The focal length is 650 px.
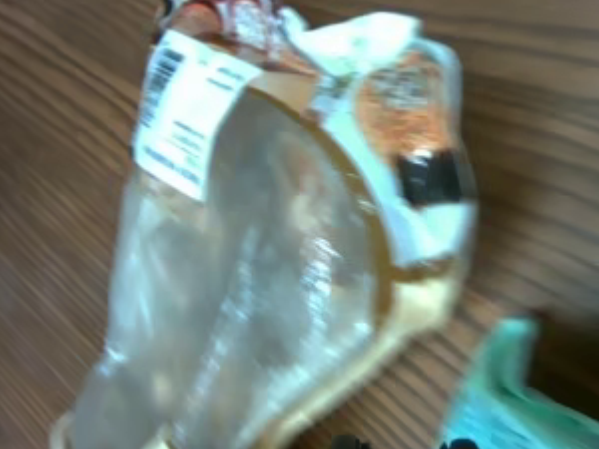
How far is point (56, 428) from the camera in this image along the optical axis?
284mm

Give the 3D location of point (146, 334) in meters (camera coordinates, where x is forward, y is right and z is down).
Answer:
(0.196, -0.042, 0.031)

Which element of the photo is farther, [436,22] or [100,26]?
[100,26]

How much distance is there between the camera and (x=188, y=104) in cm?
18.6

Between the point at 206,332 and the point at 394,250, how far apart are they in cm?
5.9

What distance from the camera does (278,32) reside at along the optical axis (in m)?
0.172

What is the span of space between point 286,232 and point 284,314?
0.76 inches

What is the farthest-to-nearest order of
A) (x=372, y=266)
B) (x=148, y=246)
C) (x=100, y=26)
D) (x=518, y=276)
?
(x=100, y=26) > (x=148, y=246) > (x=518, y=276) > (x=372, y=266)

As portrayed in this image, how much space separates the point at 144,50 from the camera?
257 mm

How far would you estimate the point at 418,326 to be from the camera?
0.142m

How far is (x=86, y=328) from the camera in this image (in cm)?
27.4

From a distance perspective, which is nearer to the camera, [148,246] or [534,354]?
[534,354]

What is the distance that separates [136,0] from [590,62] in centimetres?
17.5

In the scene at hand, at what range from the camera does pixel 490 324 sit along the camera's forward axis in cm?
17.0

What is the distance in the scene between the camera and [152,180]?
198mm

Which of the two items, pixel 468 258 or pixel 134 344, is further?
pixel 134 344

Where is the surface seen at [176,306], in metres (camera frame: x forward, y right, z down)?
(0.186, -0.032, 0.022)

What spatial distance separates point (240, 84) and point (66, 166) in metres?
0.135

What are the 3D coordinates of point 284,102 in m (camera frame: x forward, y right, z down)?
(0.161, -0.003, -0.030)

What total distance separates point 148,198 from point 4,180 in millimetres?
140

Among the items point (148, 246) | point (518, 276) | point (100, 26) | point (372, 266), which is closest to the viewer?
point (372, 266)

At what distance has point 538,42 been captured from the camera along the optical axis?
0.538 ft
